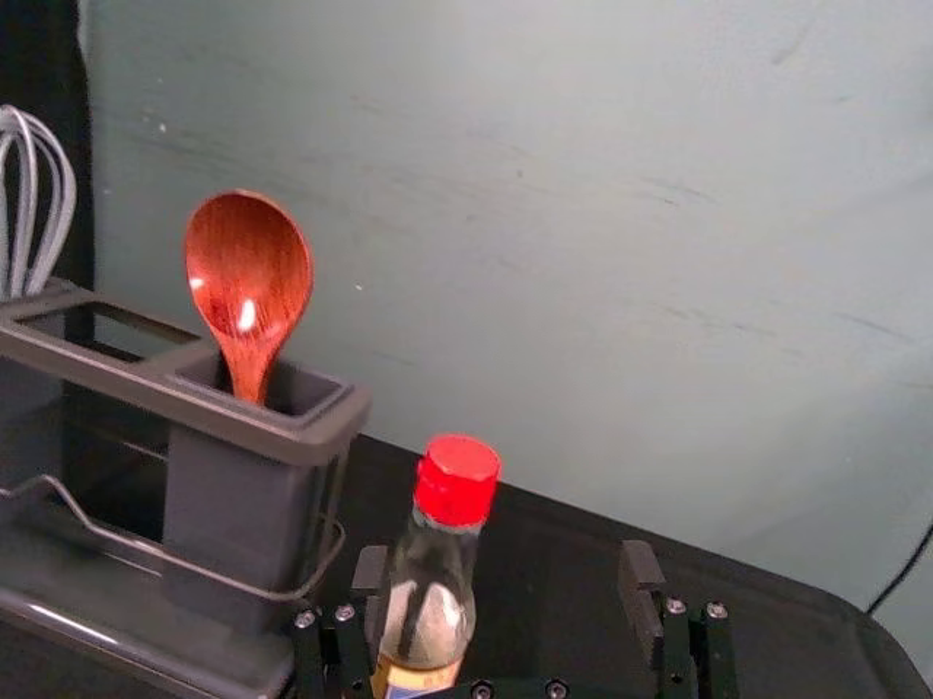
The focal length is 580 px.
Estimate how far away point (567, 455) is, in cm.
82.4
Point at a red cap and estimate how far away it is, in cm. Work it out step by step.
Pixel: (458, 469)
Edges: (444, 525), (467, 436)
Apparent span = sqrt((467 - 444)**2 + (525 - 436)**2) = 92 px
True span ~ 3.5 cm
Distance from the camera = focal length * true span / apparent span = 580 * 3.5 / 92 = 22.1 cm
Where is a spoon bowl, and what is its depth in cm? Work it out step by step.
Pixel: (248, 255)
Edges: (203, 315), (312, 268)
Apparent span = sqrt((312 - 203)**2 + (315 - 268)**2) = 119 px
True span ~ 5.3 cm
Distance from the camera = focal length * true span / apparent span = 580 * 5.3 / 119 = 25.8 cm
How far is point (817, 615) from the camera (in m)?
0.46
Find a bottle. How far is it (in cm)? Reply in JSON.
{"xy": [432, 607], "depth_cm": 22.5}
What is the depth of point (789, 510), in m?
0.78
